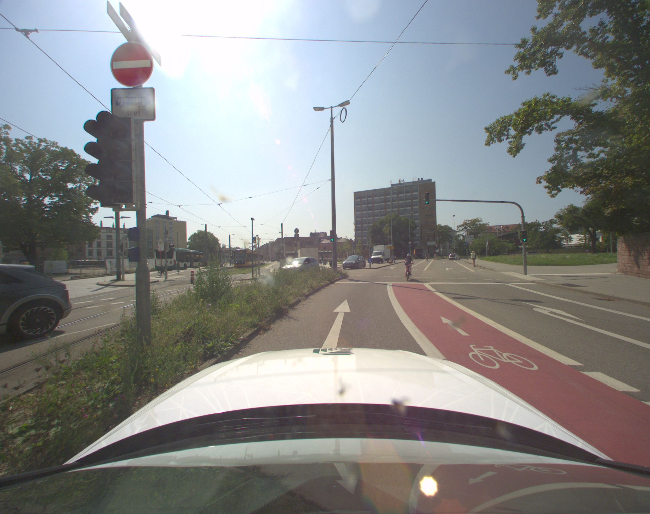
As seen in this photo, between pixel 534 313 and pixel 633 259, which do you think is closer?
pixel 534 313

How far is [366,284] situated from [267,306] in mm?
7780

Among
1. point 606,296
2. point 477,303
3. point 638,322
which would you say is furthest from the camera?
point 606,296

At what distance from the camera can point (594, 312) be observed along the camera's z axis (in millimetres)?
6462

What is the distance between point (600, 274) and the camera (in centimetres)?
1496

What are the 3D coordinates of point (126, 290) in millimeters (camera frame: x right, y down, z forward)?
(-10856, 1856, 13010)

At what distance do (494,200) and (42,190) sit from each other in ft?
203

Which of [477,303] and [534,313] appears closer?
[534,313]

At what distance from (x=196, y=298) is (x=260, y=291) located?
191cm

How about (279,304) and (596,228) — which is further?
(596,228)

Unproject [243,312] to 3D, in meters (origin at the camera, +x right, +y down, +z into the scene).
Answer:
(-2.06, 1.34, 5.84)

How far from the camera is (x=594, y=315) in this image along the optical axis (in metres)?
6.10

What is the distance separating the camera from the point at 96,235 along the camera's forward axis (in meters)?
42.3

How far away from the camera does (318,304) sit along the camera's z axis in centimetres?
758

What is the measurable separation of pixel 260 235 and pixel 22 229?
3820 cm

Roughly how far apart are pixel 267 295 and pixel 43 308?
462 cm

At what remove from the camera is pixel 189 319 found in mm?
4334

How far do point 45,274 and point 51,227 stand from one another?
45.6 m

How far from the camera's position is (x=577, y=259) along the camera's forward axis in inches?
1159

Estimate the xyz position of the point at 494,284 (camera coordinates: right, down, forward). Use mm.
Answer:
(8311, 1449, 12256)

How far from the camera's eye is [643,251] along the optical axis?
496 inches

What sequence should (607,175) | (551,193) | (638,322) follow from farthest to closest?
(607,175) > (551,193) > (638,322)

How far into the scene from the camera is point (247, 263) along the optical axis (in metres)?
45.2
